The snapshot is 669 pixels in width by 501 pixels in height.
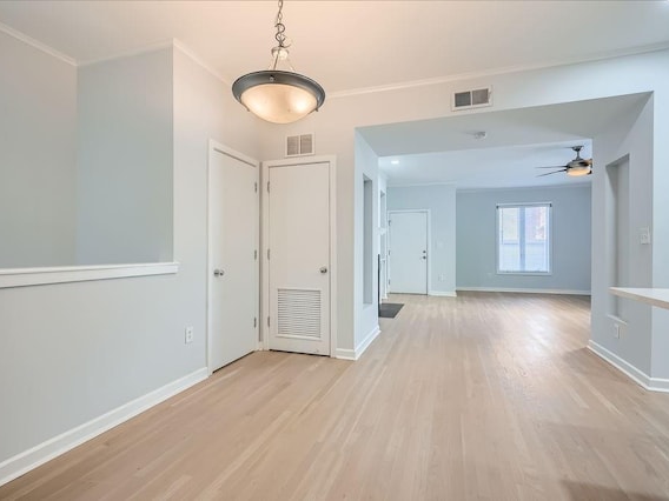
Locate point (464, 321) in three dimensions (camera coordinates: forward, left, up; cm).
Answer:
(519, -202, -110)

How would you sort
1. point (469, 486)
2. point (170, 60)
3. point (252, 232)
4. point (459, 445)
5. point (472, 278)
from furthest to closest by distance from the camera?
point (472, 278), point (252, 232), point (170, 60), point (459, 445), point (469, 486)

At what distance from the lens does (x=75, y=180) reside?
2895 millimetres

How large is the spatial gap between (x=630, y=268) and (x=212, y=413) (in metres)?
3.69

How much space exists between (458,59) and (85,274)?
3.18 metres

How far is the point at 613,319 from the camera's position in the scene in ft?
10.7

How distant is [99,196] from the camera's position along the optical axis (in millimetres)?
2829

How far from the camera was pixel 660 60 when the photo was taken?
2.64 meters

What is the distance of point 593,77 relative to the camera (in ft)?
9.09

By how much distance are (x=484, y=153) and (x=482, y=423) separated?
444 cm

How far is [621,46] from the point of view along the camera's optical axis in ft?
8.59

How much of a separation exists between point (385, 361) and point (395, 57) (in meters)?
2.79

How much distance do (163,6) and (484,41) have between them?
7.62 feet

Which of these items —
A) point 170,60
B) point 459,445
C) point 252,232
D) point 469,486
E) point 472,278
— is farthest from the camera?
point 472,278

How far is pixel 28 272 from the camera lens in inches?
68.4

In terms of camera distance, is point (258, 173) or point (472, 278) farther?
point (472, 278)

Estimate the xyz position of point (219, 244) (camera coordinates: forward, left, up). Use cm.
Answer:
(310, 106, 6)

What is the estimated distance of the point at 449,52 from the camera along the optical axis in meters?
2.71

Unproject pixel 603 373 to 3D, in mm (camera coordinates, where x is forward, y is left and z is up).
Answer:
(3011, -2419, -1104)

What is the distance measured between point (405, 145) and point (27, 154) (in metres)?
3.56

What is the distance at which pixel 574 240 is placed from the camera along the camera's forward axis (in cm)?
801

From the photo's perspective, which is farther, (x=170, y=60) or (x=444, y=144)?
(x=444, y=144)

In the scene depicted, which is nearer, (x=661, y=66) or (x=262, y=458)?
(x=262, y=458)
